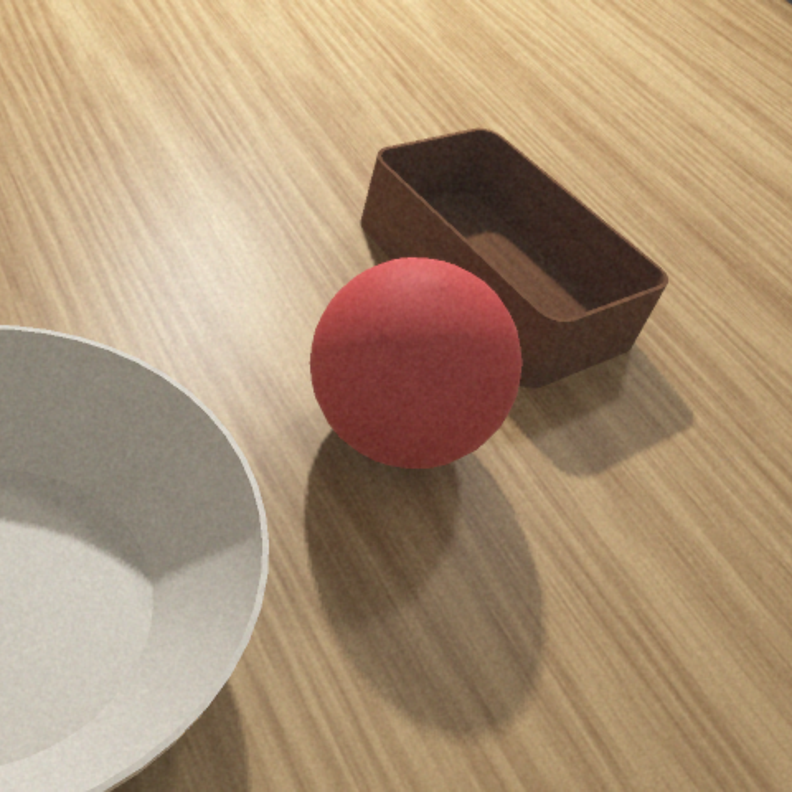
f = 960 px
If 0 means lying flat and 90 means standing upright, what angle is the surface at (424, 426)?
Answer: ~79 deg
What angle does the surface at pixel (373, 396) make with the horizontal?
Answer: ~74 deg
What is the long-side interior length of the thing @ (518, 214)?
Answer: ~11.0cm
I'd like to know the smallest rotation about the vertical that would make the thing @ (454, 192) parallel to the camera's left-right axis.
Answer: ~53 deg
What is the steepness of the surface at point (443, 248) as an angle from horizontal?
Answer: ~90 deg
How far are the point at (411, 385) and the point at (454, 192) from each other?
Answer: ~19.1cm
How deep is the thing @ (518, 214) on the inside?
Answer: ~3.2cm
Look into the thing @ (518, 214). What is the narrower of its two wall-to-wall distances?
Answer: ~6.3cm
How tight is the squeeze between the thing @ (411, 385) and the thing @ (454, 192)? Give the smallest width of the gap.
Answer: ~2.5cm
